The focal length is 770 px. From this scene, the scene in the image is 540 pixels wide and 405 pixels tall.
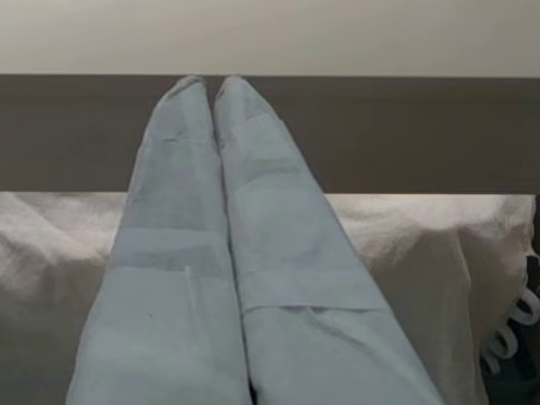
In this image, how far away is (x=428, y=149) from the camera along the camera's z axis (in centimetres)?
49.6

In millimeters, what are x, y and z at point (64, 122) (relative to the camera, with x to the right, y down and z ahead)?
(-125, -48, 453)

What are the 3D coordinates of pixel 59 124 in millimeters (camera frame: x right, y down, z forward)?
(-127, -47, 452)

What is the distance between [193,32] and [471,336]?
1.532ft

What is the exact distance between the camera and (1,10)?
1.547 ft

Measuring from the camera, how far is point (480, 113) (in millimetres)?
479

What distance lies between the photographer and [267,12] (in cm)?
49.6

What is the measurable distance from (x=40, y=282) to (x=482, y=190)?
430 millimetres

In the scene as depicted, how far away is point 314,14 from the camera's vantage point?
0.498 meters

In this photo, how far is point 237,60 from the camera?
1.485 ft

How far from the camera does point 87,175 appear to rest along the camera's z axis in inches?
19.20

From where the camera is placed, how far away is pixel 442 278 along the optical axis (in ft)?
2.518

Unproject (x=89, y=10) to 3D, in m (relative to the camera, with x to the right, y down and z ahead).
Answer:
(-0.116, -0.124, 0.479)

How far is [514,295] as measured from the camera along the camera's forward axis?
2.669 ft

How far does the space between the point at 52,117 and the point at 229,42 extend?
116mm
